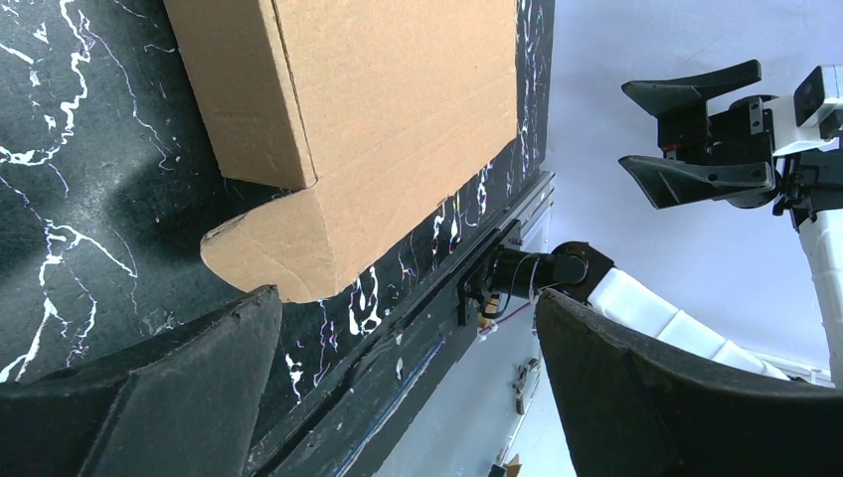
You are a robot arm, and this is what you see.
Question: Euclidean distance, fingertips → the cardboard at (355, 91)? I need it in millimeters. Digits only.
Answer: 104

